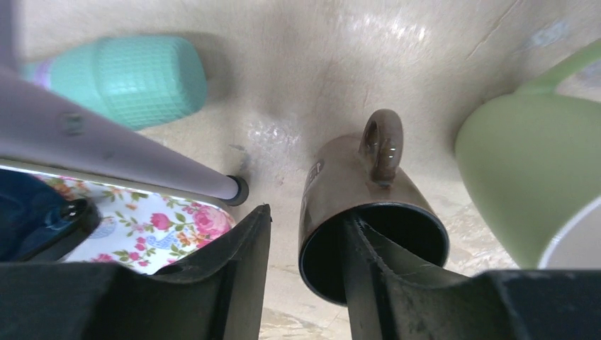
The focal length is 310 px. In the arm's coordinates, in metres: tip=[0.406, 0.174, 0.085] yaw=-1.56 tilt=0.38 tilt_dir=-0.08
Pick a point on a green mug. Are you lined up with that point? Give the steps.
Green mug: pixel (524, 162)
Spot straight below the gripper: (302, 228)
Offset right in the picture ~ 0.095 m
Offset up in the picture ~ 0.036 m
Picture right, in the arm's axes = (cos(yaw), sin(yaw)) = (cos(-1.56), sin(-1.56)) = (0.011, -1.000)
Picture up, in the arm's axes = (-sin(yaw), cos(yaw)) = (1.000, 0.011)
Move = offset right * picture right + offset up * picture up = 0.095 * (0.011, -1.000) + 0.036 * (1.000, 0.011) = (0.037, -0.095) m
New position = tip + move = (0.406, 0.174) + (0.037, -0.095) = (0.443, 0.079) m
Distance to move = sqrt(0.037**2 + (-0.095)**2) = 0.102 m
Lined up (within 0.02 m)? 0.102 >= 0.02, so no
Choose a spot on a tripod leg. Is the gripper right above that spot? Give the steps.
Tripod leg: pixel (106, 152)
Spot straight below the gripper: (302, 228)
Offset right in the picture ~ -0.045 m
Offset up in the picture ~ 0.060 m
Picture right, in the arm's axes = (cos(yaw), sin(yaw)) = (cos(-1.56), sin(-1.56)) = (0.011, -1.000)
Picture up, in the arm's axes = (-sin(yaw), cos(yaw)) = (1.000, 0.011)
Move = offset right * picture right + offset up * picture up = -0.045 * (0.011, -1.000) + 0.060 * (1.000, 0.011) = (0.060, 0.046) m
New position = tip + move = (0.406, 0.174) + (0.060, 0.046) = (0.466, 0.220) m
Distance to move = sqrt(0.060**2 + 0.046**2) = 0.076 m
Lined up (within 0.02 m)? 0.076 >= 0.02, so no
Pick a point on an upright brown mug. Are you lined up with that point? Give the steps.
Upright brown mug: pixel (347, 177)
Spot straight below the gripper: (302, 228)
Offset right in the picture ~ 0.019 m
Offset up in the picture ~ 0.029 m
Picture right, in the arm's axes = (cos(yaw), sin(yaw)) = (cos(-1.56), sin(-1.56)) = (0.011, -1.000)
Picture up, in the arm's axes = (-sin(yaw), cos(yaw)) = (1.000, 0.011)
Move = offset right * picture right + offset up * picture up = 0.019 * (0.011, -1.000) + 0.029 * (1.000, 0.011) = (0.029, -0.019) m
New position = tip + move = (0.406, 0.174) + (0.029, -0.019) = (0.435, 0.155) m
Distance to move = sqrt(0.029**2 + (-0.019)**2) = 0.035 m
Lined up (within 0.02 m)? 0.035 >= 0.02, so no
